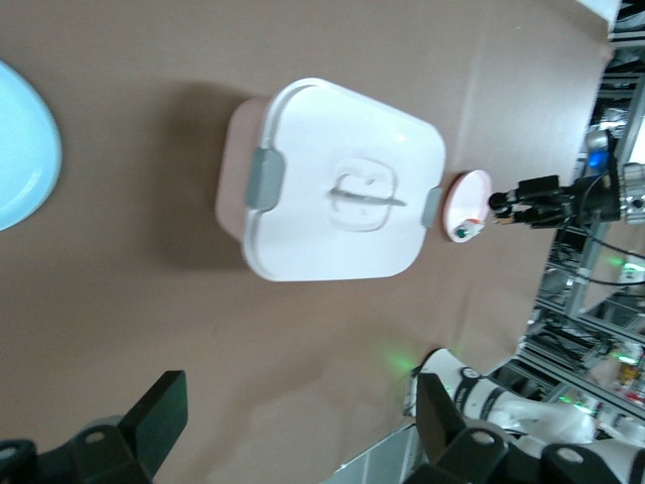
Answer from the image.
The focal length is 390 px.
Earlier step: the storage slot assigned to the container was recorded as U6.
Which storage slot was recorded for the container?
Slot U6

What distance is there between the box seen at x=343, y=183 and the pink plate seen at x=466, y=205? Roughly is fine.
about 23 in

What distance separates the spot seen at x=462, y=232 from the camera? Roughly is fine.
about 39 in

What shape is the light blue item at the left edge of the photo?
It looks round, though part of it is cut off by the edge of the photo.

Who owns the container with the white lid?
I can't tell from the photo who owns it.

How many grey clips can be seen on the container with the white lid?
Two grey clips can be seen.

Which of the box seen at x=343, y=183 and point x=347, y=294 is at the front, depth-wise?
the box seen at x=343, y=183

